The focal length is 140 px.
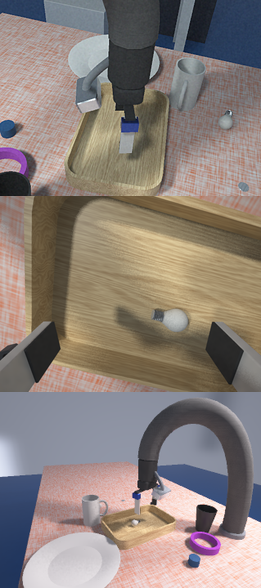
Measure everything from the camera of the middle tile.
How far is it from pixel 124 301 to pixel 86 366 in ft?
0.277

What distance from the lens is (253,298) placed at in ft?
0.498

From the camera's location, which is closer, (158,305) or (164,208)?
(164,208)

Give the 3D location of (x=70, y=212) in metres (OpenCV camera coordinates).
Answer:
(-0.057, -0.078, 0.131)

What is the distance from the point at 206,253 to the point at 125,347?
147mm

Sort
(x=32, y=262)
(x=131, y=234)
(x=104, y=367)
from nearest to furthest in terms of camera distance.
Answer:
1. (x=32, y=262)
2. (x=131, y=234)
3. (x=104, y=367)

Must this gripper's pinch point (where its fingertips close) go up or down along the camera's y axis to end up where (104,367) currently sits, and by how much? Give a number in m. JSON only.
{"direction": "down", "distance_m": 0.057}

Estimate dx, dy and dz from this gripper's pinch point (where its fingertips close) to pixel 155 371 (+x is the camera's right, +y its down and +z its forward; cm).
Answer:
(3.1, 6.9, 7.8)

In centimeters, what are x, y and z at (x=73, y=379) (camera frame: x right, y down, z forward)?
(-8.8, 13.3, 21.2)

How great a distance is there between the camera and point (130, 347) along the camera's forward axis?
0.182m

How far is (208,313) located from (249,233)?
8.8cm

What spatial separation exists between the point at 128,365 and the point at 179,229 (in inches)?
6.43

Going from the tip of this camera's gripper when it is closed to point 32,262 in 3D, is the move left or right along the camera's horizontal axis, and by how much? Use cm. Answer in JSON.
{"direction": "left", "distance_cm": 8.4}

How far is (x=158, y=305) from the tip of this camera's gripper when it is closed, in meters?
0.076

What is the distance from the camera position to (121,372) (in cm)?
15.7

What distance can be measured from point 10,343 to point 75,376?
104 mm

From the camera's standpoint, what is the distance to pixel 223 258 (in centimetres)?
13.9

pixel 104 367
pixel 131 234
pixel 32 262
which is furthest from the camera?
pixel 104 367

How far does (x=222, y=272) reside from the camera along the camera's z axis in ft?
0.472

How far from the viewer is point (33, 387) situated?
0.223 meters

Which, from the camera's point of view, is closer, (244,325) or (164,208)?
(164,208)

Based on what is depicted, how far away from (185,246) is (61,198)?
123mm

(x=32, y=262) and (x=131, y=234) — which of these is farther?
(x=131, y=234)

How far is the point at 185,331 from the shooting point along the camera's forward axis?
0.559ft

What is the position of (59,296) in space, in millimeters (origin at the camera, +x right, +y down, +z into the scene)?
(-84, 3, 162)

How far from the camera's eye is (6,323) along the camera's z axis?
182 millimetres

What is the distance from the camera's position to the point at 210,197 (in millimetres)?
125
